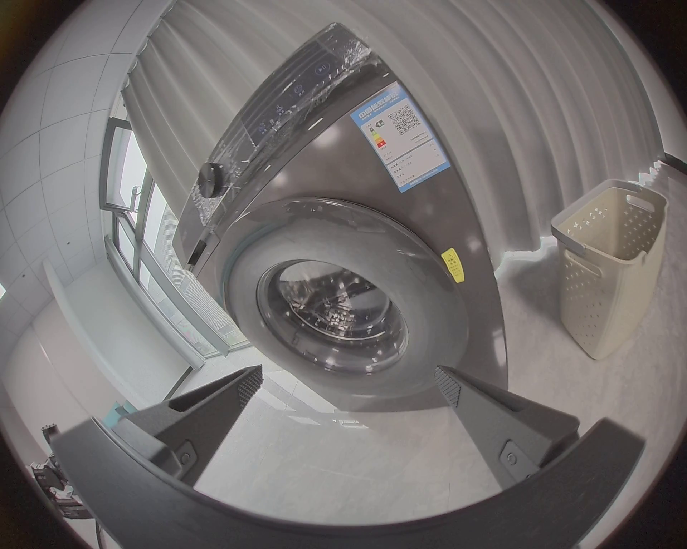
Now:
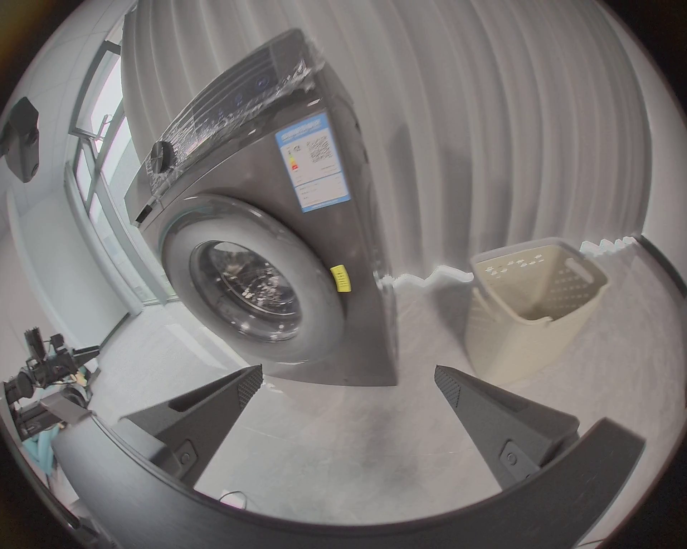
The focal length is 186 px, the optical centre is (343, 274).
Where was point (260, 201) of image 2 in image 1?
[344, 193]
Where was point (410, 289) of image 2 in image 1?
hidden
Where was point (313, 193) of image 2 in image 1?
[408, 168]
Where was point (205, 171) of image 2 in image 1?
[269, 179]
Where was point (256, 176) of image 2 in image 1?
[335, 166]
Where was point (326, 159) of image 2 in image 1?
[415, 127]
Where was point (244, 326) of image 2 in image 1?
[329, 362]
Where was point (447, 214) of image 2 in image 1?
[499, 195]
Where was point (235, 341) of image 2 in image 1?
[323, 380]
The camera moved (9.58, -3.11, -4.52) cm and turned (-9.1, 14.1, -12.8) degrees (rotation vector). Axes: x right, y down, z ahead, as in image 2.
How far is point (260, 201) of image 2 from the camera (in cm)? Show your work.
Match in image 1: (344, 193)
Lens distortion: too large to triangulate
Depth ≈ 24.8 cm
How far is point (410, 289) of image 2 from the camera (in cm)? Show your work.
Match in image 1: hidden, so can't triangulate
Depth ≈ 91.3 cm
